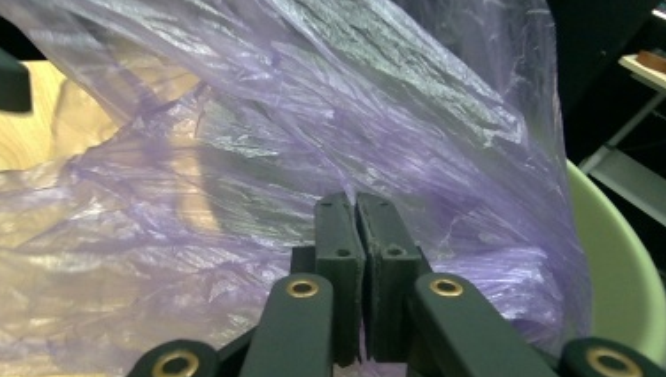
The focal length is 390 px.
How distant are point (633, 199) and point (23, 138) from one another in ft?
6.609

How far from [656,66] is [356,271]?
5.191ft

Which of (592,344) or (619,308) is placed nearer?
(592,344)

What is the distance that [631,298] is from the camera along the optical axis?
0.571 feet

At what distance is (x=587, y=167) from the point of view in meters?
1.695

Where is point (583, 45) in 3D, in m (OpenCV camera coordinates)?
(0.931, -0.534, 1.469)

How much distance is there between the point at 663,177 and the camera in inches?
66.29

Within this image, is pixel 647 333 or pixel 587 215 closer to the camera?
pixel 647 333

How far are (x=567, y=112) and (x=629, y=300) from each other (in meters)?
1.588

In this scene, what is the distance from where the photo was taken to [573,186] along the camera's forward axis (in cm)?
22.6

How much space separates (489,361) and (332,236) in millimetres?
41

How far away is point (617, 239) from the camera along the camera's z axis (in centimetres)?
19.7

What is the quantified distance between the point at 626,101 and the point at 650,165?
13.66 inches

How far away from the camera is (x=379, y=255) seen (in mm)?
76

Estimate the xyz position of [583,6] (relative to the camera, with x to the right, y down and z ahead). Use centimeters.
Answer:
(94.0, -68.5, 148.5)

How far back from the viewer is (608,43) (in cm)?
137.6

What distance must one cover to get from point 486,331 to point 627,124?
191.6 centimetres

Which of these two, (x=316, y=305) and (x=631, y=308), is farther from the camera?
(x=631, y=308)

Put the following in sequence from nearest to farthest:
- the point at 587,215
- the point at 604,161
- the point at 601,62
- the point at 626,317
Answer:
the point at 626,317, the point at 587,215, the point at 601,62, the point at 604,161

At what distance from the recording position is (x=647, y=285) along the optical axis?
172mm

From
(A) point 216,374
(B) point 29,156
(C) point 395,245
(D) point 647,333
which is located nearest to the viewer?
(A) point 216,374

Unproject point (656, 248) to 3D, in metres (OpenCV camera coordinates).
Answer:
(1.487, 0.278, 1.817)

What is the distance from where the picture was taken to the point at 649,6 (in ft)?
4.165
